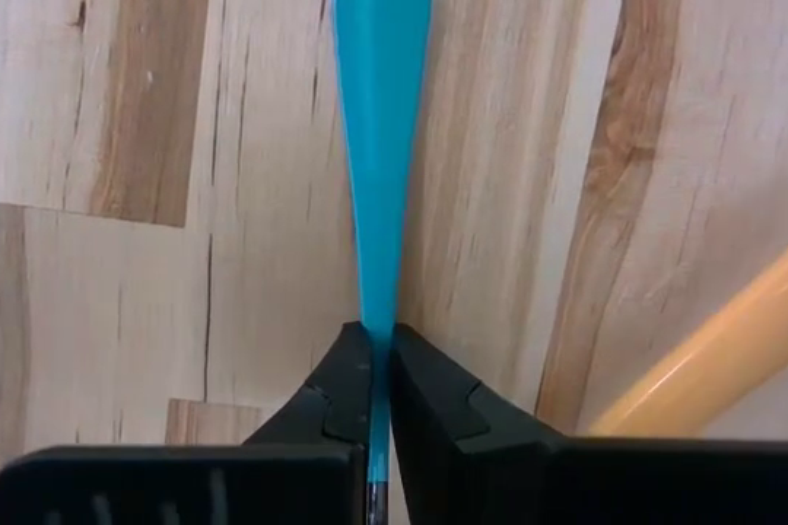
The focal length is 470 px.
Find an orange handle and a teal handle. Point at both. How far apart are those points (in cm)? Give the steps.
Orange handle: at (742, 347), depth ≈ 10.9 cm
Teal handle: at (381, 26), depth ≈ 9.3 cm
Difference across the image ≈ 10.9 cm
Depth difference = 10.9 - 9.3 = 1.6 cm
Distance = sqrt(difference across the image^2 + depth difference^2) = sqrt(10.9^2 + 1.6^2) = 11.0 cm
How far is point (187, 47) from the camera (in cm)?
9.4
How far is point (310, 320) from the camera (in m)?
0.106
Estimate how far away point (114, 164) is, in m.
0.097
